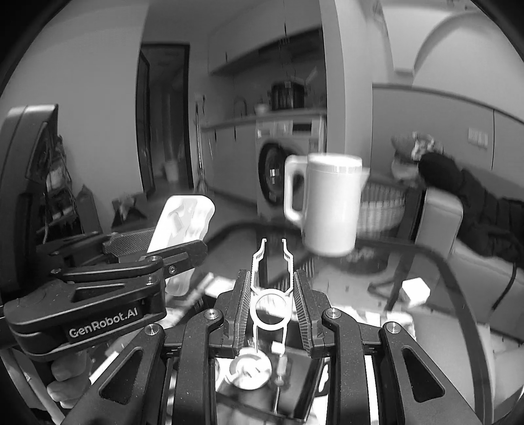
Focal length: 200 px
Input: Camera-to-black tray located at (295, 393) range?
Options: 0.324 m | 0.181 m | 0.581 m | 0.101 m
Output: 0.181 m
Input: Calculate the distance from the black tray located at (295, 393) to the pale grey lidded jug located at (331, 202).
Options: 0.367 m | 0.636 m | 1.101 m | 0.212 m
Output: 0.367 m
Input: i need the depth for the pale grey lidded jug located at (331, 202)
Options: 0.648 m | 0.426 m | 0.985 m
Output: 0.426 m
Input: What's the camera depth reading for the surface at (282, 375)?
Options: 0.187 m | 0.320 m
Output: 0.187 m
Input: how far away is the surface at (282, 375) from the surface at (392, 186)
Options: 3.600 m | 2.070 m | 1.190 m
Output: 1.190 m
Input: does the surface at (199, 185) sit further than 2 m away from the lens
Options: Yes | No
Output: Yes
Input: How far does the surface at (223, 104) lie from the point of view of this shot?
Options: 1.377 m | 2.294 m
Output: 2.294 m
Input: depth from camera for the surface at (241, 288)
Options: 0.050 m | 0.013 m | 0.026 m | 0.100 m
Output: 0.100 m
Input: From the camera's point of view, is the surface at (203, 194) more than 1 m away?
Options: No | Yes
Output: Yes
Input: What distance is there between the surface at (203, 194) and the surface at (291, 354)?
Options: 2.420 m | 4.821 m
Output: 2.420 m
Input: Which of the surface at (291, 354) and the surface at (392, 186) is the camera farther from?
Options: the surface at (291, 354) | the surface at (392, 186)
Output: the surface at (392, 186)
